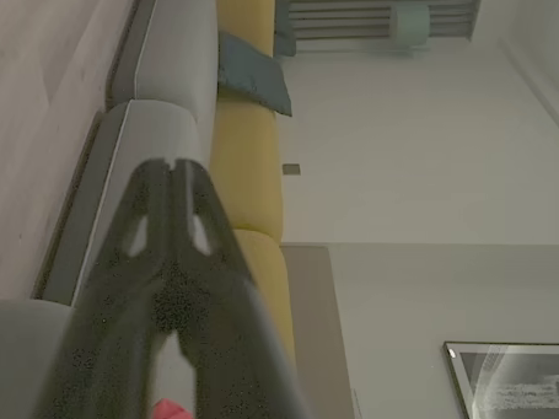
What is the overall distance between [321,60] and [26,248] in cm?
337.3

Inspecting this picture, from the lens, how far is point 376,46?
466.6 centimetres

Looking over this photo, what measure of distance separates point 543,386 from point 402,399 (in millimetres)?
648

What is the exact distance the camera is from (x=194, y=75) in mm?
2200

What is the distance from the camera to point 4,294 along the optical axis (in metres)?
1.248

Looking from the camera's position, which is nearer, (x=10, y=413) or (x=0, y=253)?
(x=10, y=413)

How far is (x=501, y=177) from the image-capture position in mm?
3556

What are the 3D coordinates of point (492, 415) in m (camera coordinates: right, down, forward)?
(0.874, 0.851, 2.850)

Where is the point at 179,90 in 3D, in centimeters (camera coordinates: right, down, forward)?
(-35.8, -42.6, 210.0)

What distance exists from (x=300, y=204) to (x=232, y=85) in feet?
2.343

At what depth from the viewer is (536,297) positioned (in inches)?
131.31

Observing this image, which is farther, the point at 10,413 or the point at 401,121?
the point at 401,121

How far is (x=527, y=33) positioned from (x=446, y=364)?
285.0 cm

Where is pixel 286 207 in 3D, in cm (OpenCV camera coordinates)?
(2.6, -2.1, 318.7)

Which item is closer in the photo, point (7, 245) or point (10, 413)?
point (10, 413)

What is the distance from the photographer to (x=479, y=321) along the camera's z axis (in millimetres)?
3190

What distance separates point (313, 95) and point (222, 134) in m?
1.296

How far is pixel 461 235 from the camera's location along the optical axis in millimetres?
3171

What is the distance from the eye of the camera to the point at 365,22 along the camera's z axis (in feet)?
14.909

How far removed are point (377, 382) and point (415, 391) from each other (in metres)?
0.162

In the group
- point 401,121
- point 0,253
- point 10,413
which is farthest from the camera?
point 401,121

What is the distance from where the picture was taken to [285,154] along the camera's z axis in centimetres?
351.8

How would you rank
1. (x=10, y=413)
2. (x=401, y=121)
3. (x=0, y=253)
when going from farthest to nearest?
(x=401, y=121)
(x=0, y=253)
(x=10, y=413)
